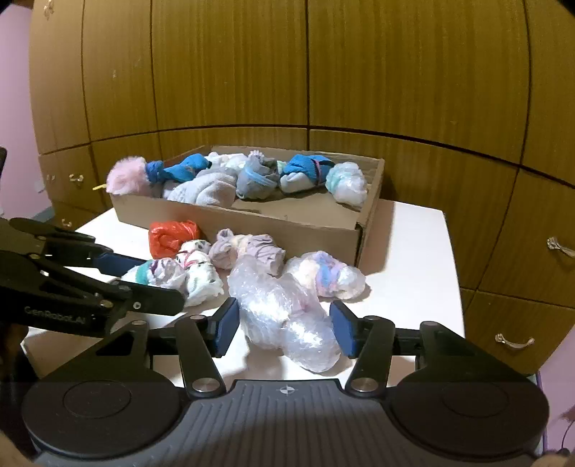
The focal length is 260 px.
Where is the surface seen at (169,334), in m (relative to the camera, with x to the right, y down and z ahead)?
(-0.040, 0.032, 0.083)

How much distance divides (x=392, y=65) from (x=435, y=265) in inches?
10.35

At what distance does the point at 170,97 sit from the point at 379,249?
47.2 cm

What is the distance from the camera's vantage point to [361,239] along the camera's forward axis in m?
0.194

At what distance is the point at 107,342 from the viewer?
6.6cm

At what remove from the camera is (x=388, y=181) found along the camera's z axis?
36.9 cm

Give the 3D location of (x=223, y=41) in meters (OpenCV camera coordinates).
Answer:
(-0.104, -0.332, 0.347)

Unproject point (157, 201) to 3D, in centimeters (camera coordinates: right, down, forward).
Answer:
(-13.1, -4.0, 25.1)

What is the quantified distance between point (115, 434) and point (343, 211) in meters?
0.293

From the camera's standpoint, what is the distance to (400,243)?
0.253m

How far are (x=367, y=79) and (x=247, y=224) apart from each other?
0.266 metres

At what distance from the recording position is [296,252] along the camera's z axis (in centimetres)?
21.6

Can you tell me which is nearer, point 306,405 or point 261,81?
point 306,405

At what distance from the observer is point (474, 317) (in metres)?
0.409

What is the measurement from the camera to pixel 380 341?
3.01 inches

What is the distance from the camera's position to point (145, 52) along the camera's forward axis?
40.4cm

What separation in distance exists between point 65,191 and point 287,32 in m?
1.028

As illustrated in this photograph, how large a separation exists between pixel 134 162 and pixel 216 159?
135 mm

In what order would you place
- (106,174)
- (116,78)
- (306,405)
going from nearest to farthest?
(306,405), (116,78), (106,174)

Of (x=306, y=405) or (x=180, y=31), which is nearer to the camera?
(x=306, y=405)

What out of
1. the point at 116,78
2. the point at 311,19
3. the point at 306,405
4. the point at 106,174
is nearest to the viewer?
the point at 306,405

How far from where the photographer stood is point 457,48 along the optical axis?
22.5 centimetres
